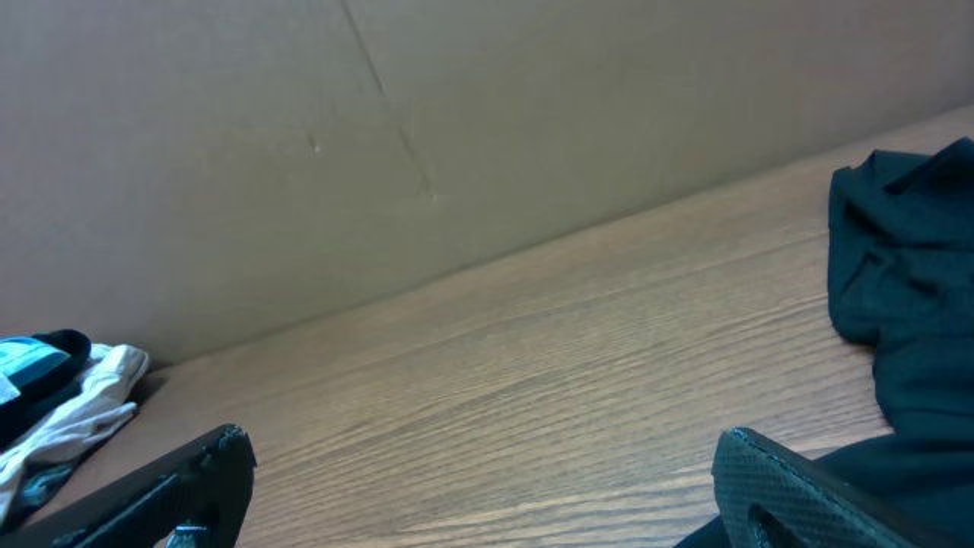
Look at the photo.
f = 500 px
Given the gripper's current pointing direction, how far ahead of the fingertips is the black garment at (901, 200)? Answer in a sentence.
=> Only counting the approach direction, the black garment at (901, 200) is forward of the fingertip plane by 0.292 metres.
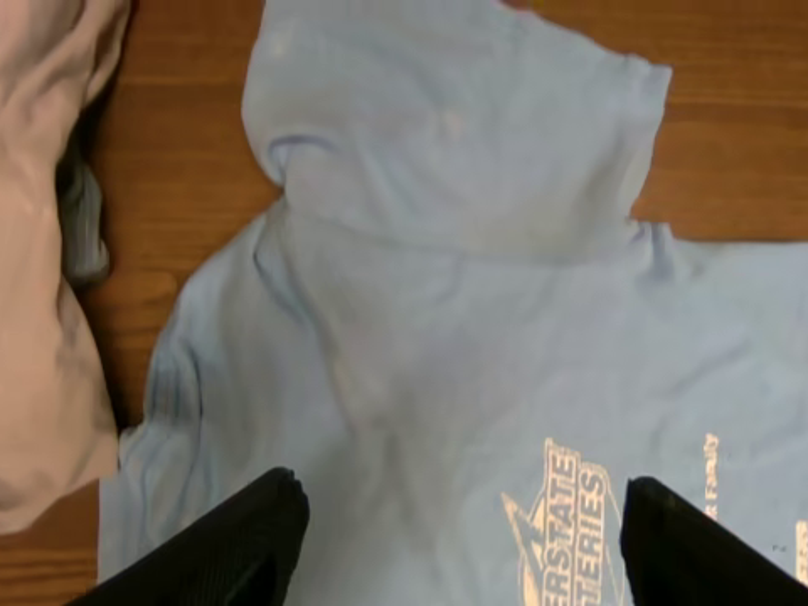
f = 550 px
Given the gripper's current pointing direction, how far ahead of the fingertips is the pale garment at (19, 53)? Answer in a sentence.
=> Only counting the approach direction, the pale garment at (19, 53) is forward of the fingertip plane by 0.142 metres.
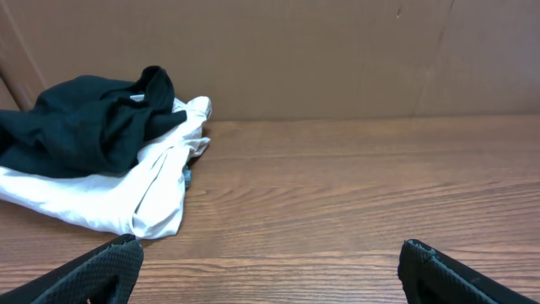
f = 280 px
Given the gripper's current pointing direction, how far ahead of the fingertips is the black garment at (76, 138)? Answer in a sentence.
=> Only counting the approach direction, the black garment at (76, 138) is forward of the fingertip plane by 0.209 metres.
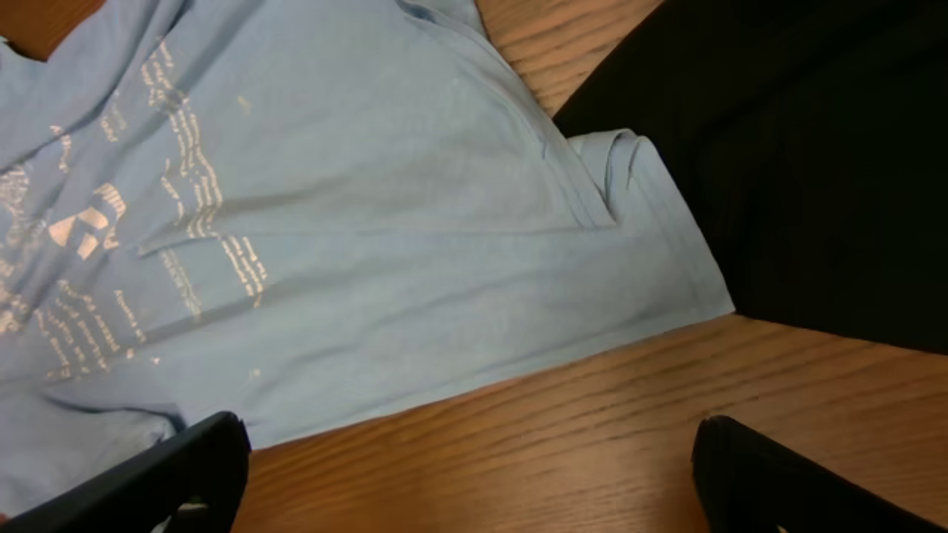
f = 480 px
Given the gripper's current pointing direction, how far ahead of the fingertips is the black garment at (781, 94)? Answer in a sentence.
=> Only counting the approach direction, the black garment at (781, 94) is forward of the fingertip plane by 0.157 metres.
